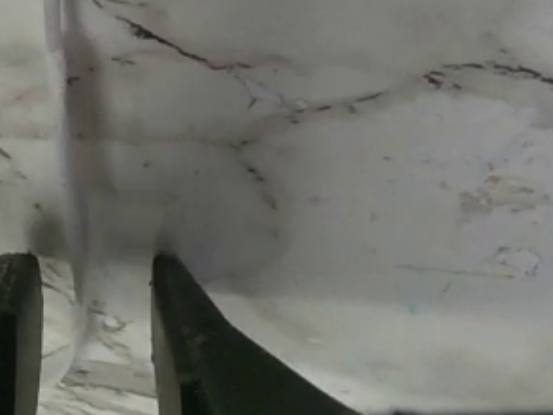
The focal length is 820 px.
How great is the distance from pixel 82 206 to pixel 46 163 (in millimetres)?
11

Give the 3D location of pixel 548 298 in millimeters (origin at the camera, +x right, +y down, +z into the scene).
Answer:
(41, 14, 139)

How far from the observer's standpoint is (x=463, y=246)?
5.17 inches

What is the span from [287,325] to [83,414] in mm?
78

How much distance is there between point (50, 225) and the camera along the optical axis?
0.144 metres

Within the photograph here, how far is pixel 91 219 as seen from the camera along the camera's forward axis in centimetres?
14.0

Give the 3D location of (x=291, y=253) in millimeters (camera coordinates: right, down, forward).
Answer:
(2, 8, 140)

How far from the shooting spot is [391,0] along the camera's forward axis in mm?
98

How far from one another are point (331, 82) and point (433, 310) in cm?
5.3

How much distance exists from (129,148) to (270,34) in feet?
0.106

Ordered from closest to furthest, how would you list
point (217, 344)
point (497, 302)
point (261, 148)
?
point (217, 344) < point (261, 148) < point (497, 302)

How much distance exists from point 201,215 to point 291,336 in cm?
3.7

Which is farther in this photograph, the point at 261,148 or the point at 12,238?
the point at 12,238

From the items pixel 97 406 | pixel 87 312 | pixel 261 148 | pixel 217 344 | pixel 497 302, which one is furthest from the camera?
pixel 97 406

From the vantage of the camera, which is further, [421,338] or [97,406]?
[97,406]

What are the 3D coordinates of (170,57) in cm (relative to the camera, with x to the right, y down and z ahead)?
(-1.4, -2.0, 10.9)

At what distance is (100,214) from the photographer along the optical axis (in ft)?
0.455

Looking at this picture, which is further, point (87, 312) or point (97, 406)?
point (97, 406)

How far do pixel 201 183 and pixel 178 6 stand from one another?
0.113ft

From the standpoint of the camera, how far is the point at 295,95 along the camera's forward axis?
0.366 ft

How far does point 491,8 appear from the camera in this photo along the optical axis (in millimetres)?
97

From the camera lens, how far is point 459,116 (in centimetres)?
11.1

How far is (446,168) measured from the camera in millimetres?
119
